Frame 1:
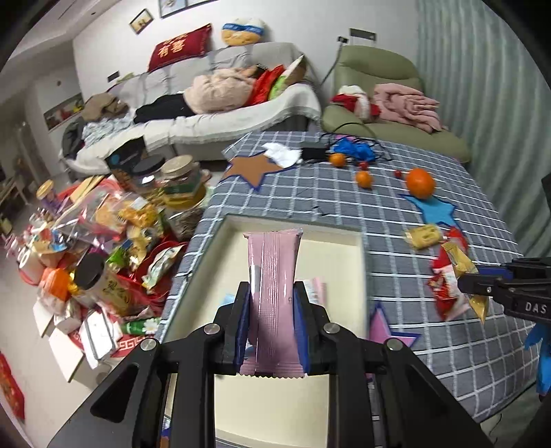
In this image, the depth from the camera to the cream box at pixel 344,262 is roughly 28 cm.
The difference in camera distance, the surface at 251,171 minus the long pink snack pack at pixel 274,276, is 35 cm.
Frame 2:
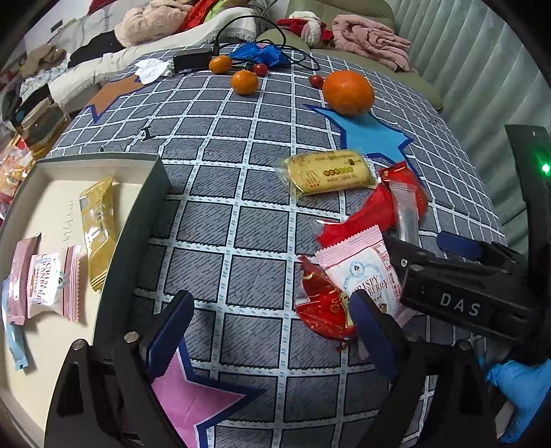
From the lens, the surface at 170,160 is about 17 cm away.
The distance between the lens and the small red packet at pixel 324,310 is 12 cm.
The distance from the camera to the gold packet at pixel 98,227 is 12 cm.
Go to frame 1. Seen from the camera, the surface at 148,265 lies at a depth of 44 cm.
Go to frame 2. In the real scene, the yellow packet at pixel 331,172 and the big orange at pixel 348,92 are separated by 13 cm, point to point.
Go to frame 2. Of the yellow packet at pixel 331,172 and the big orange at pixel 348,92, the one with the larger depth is the big orange.
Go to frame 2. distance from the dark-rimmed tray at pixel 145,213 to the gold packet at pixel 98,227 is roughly 4 cm
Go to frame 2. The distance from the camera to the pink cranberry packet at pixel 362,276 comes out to 12 cm.
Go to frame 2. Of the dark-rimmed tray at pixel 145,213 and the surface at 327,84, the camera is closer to the dark-rimmed tray at pixel 145,213.
